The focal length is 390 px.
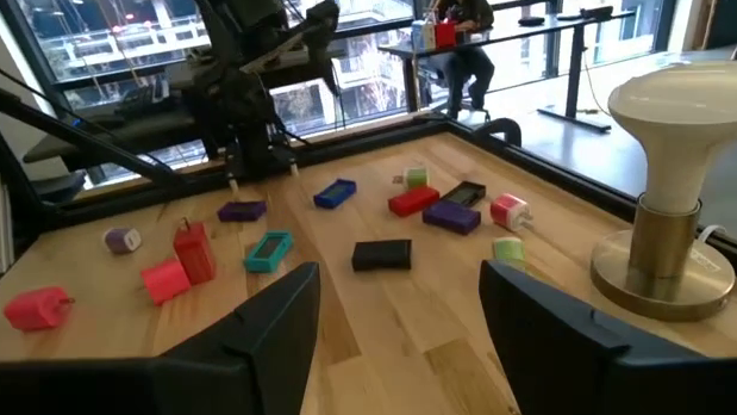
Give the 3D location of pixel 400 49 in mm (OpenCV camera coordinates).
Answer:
(217, -1062, 2584)

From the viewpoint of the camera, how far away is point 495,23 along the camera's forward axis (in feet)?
10.174

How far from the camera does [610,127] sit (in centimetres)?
297.1

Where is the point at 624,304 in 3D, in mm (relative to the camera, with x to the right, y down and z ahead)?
(209, 79, 310)

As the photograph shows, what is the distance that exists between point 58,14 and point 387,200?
3545 mm

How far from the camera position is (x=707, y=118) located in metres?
0.220

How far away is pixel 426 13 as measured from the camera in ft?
8.088

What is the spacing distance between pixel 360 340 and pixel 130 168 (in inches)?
20.68

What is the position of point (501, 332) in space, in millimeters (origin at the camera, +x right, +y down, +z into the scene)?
(32, 30, 92)

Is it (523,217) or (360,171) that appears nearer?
(523,217)

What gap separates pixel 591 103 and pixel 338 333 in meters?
3.819

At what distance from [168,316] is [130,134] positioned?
71.0cm

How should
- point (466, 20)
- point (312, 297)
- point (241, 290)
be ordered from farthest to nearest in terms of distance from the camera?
point (466, 20)
point (241, 290)
point (312, 297)

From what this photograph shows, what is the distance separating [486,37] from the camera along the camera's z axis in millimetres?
2565

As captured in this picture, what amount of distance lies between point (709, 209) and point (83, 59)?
13.832 feet

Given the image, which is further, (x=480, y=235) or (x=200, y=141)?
(x=200, y=141)

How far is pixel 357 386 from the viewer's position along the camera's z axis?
0.285 metres

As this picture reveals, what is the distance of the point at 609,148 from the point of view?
2.634 m

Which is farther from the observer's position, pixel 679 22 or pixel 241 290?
pixel 679 22

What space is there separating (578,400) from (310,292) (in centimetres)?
5.7

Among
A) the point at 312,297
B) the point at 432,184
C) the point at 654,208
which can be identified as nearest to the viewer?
the point at 312,297

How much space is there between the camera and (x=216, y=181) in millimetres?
670

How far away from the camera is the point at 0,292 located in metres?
0.474
